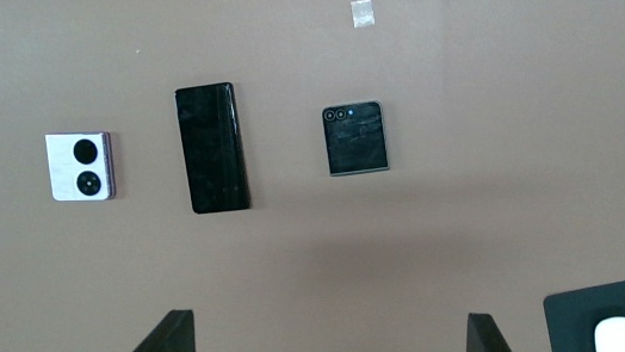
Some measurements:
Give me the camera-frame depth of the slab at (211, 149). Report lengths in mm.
564mm.
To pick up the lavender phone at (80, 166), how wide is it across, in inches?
3in.
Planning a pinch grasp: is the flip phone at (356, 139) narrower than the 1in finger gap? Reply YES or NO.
NO.
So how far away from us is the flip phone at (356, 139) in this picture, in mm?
555mm.
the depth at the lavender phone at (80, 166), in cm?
57cm.
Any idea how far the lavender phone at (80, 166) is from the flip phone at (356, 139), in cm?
35cm.
